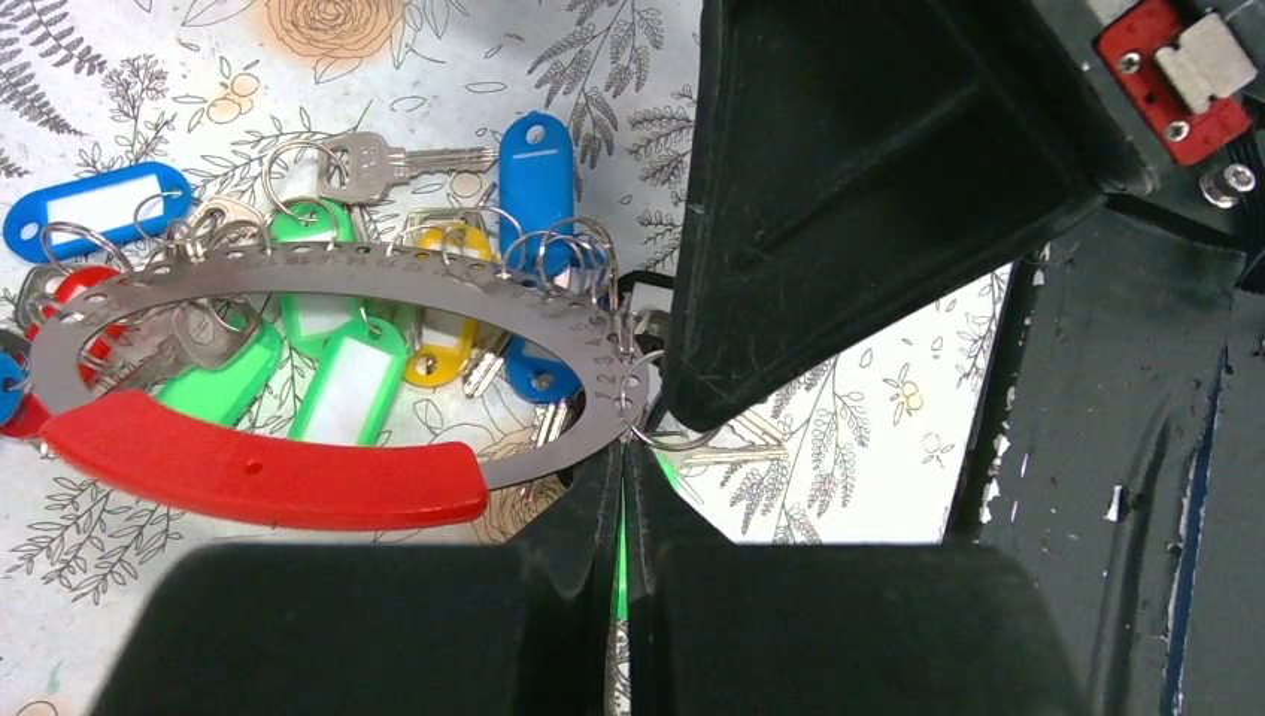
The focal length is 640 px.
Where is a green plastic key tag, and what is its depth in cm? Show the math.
Location: (354, 388)
Opposite edges: (317, 370), (391, 403)
Size in pixels = √((391 − 317)² + (403 − 370)²) = 81 px
True size ≈ 2.1 cm
Distance from the camera = focal length × true size ÷ size in pixels = 640 × 2.1 ÷ 81 = 16.6 cm
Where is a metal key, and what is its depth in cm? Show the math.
Location: (203, 343)
Opposite edges: (172, 314), (189, 368)
Size in pixels = √((189 − 172)² + (368 − 314)²) = 57 px
True size ≈ 1.5 cm
Distance from the camera = focal length × true size ÷ size in pixels = 640 × 1.5 ÷ 57 = 16.8 cm
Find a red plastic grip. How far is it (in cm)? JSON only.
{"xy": [225, 473], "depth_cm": 12.7}
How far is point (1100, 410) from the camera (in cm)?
19.3
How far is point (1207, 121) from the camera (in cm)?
7.6
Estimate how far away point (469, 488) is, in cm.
12.5
